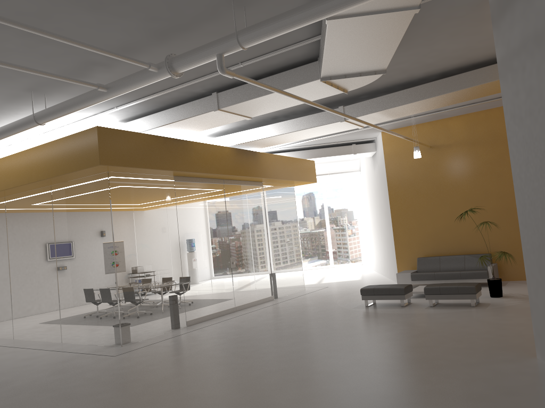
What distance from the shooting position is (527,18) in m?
5.07

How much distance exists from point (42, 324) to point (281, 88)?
7189 mm

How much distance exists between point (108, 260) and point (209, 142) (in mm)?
4270

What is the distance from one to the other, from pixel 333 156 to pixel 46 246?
890cm

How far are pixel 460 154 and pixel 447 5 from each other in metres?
7.35

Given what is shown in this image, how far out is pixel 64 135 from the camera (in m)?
10.7

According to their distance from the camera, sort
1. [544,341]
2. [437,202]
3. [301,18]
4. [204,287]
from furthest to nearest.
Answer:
[437,202] > [204,287] > [544,341] > [301,18]

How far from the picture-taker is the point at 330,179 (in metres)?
22.1

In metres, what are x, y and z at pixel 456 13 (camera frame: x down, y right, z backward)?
(-2.57, 2.48, -6.34)

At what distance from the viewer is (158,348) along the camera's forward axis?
27.1ft

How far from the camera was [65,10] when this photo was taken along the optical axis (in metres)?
5.26

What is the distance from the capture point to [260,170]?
12323 millimetres

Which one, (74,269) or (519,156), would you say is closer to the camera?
(519,156)

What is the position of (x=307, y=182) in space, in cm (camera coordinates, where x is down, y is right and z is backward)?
(-66, 107, -1454)

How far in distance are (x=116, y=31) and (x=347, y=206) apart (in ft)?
56.1

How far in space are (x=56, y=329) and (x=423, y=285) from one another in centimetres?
922

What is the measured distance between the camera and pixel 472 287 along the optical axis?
915 cm

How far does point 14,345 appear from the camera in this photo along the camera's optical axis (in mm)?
9966

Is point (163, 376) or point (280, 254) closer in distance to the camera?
point (163, 376)

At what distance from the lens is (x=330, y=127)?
34.1 ft

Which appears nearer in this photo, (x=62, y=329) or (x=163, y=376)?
(x=163, y=376)

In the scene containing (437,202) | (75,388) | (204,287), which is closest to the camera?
(75,388)

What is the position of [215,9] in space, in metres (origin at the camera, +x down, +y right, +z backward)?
(-2.31, -0.67, -5.58)
